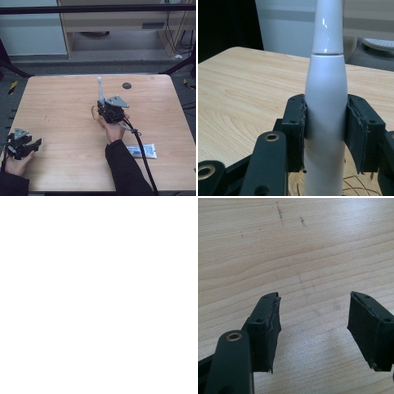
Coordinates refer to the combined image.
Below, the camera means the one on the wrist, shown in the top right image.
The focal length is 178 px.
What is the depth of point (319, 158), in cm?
9.6
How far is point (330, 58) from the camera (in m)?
0.089
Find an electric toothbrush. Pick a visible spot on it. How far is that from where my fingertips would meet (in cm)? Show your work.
Where the fingertips would meet: at (323, 111), depth ≈ 11.2 cm
Electric toothbrush: at (325, 98), depth ≈ 9.0 cm
Ahead = object depth − fingertip depth = 9.0 − 11.2 = -2.2 cm
Right of the fingertips ≈ -0.1 cm
Down from the fingertips ≈ -0.8 cm
Straight-line distance = √(ahead² + right² + down²) = √((-2.2)² + (-0.1)² + (-0.8)²) = 2.3 cm
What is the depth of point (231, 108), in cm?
29.8
